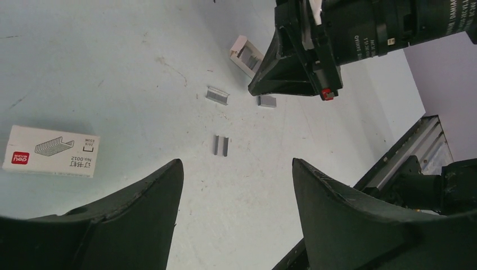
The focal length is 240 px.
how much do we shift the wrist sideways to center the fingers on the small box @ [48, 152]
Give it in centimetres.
left: 13.9
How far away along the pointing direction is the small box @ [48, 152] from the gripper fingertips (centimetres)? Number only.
2.2
